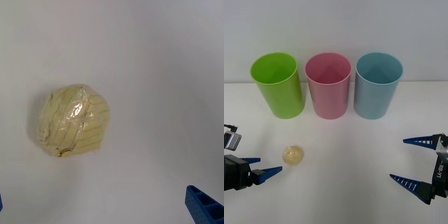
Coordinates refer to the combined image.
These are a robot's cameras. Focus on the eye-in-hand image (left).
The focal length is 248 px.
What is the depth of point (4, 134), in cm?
23.0
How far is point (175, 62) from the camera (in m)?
0.356
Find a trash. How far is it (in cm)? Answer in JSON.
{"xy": [74, 119], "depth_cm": 20.3}
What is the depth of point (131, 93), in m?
0.306
